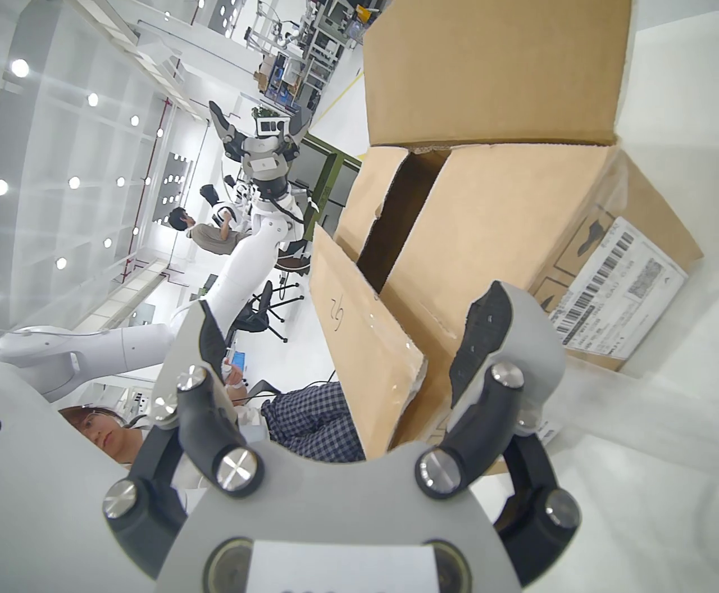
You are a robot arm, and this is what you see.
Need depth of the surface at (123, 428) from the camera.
885 millimeters

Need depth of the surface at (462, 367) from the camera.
89 millimeters

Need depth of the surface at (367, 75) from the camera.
270 millimeters

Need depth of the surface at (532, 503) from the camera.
60 millimeters

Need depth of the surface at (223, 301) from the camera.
532 millimeters

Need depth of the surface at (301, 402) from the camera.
961 millimeters

